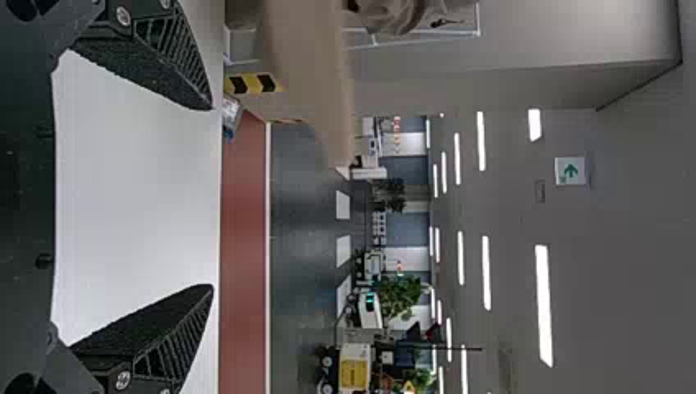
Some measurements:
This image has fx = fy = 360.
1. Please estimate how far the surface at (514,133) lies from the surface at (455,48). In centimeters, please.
I get 302.6 centimeters.
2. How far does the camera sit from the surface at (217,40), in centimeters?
The camera is 60.4 centimeters from the surface at (217,40).
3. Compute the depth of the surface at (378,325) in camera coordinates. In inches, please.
About 266.5 inches from the camera.
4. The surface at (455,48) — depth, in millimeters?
Its depth is about 2100 millimeters.
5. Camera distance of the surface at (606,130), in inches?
Close to 104.1 inches.
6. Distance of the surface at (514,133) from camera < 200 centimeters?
no
